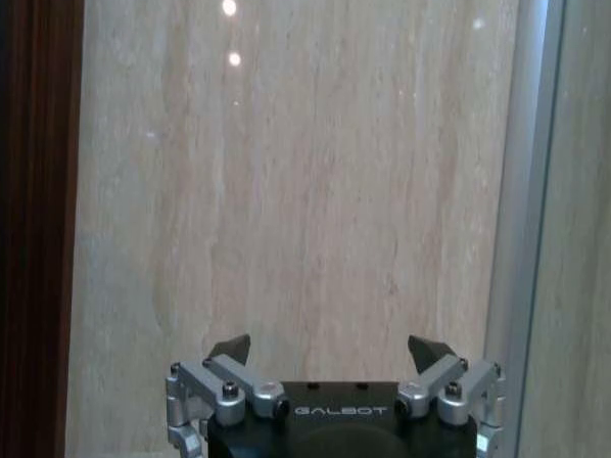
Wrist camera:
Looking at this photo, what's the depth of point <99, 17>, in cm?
34.2

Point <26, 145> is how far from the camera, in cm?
31.7

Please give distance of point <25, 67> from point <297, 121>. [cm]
26.4

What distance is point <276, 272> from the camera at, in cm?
38.7

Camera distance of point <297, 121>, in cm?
38.4

